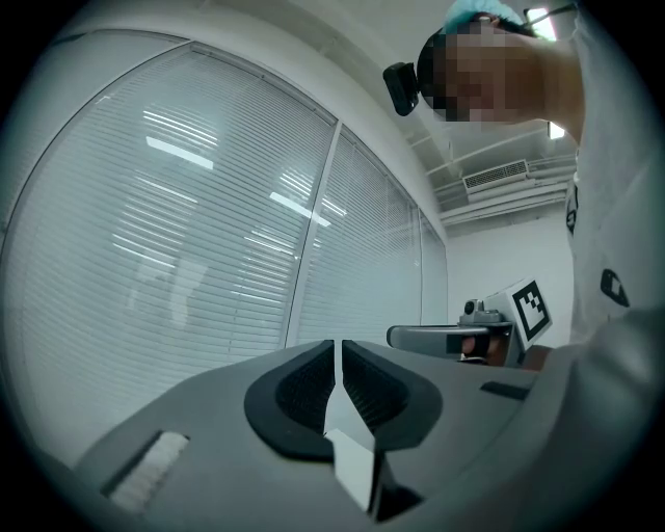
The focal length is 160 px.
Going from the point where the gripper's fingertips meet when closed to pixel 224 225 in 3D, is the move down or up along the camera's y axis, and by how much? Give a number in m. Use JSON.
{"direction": "up", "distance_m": 0.167}

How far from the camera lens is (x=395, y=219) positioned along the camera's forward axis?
1028mm

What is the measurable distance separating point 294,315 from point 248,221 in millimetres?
321

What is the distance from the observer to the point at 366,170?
899 mm

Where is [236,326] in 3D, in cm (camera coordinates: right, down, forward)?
(-27.0, 17.2, 38.2)

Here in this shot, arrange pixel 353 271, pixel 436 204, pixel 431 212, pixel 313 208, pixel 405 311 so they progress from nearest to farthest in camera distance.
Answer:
pixel 313 208, pixel 353 271, pixel 405 311, pixel 431 212, pixel 436 204

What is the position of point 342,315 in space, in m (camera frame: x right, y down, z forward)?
(0.037, 0.205, 0.623)

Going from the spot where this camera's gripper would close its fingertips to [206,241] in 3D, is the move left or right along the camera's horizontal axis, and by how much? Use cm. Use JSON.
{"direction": "left", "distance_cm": 35.1}

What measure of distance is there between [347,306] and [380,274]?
0.292 meters

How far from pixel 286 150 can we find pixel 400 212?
0.900 m

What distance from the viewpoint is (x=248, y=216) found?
44.1 cm

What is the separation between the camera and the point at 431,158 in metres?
1.763

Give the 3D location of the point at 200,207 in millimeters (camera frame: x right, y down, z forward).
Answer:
(-371, -162, 345)

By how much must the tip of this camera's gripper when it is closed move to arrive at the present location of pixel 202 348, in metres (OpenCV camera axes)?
(-0.350, 0.164, 0.200)

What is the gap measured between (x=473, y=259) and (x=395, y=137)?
1866 mm

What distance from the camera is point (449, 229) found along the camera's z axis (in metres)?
2.136

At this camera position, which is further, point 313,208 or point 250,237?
point 313,208

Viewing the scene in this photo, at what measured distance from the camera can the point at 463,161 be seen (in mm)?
1565

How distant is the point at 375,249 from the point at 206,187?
77.3 cm

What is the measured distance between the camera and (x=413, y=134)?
1546 mm

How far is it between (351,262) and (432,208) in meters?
1.779

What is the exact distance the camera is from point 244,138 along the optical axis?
43.6cm

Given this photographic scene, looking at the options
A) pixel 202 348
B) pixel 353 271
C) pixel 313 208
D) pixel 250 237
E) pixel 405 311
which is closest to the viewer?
pixel 202 348

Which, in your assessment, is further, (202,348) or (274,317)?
(274,317)

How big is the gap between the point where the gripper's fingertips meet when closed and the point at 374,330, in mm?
710

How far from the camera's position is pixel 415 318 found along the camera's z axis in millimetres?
1023

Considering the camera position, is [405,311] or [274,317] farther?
[405,311]
